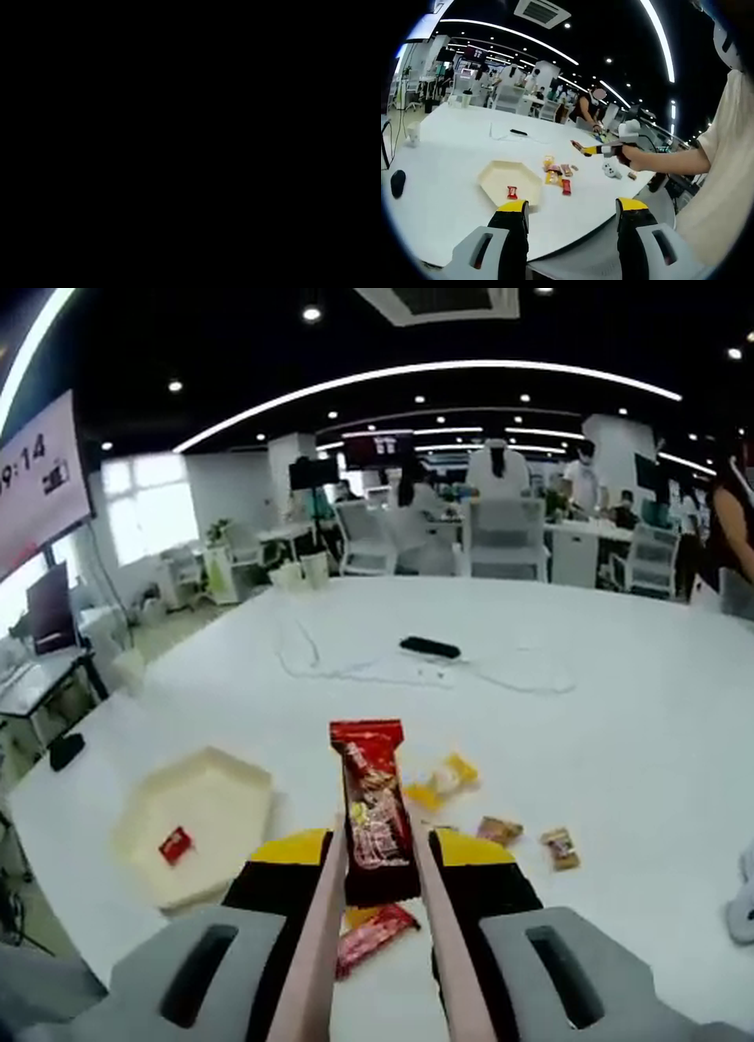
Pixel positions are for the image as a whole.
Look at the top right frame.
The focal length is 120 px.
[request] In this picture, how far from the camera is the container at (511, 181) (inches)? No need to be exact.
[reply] Close to 14 in.
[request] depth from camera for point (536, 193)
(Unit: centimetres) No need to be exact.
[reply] Maybe 37 cm.
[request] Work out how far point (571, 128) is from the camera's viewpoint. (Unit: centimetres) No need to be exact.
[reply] It's roughly 162 cm from the lens.
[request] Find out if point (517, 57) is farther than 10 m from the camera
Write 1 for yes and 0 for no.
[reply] 0
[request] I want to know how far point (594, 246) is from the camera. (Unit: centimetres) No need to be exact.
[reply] Roughly 27 cm from the viewpoint.
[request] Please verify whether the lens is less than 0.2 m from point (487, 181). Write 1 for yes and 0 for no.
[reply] 0
